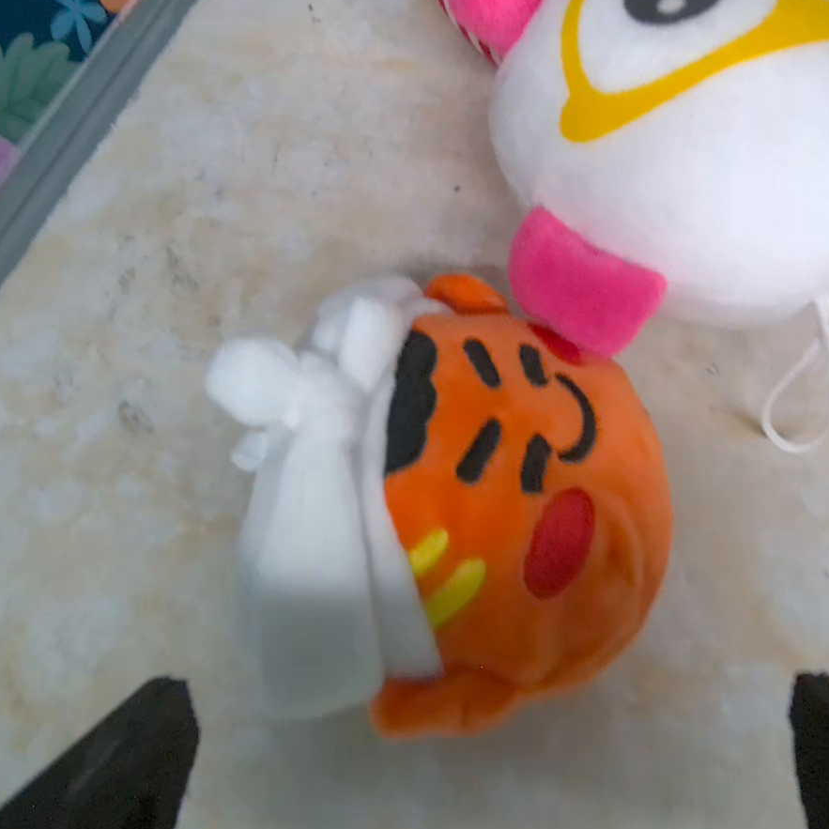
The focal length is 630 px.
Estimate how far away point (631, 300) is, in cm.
14.3
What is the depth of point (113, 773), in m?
0.07
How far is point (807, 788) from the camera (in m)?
0.09
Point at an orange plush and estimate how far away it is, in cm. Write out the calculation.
Location: (453, 544)
Opposite edges: (244, 531), (665, 474)
Span in the image = sqrt((665 - 244)^2 + (531 - 474)^2) = 425 px
Physical span: about 8.6 cm
Depth = focal length * physical span / span in the image = 630 * 8.6 / 425 = 12.7 cm
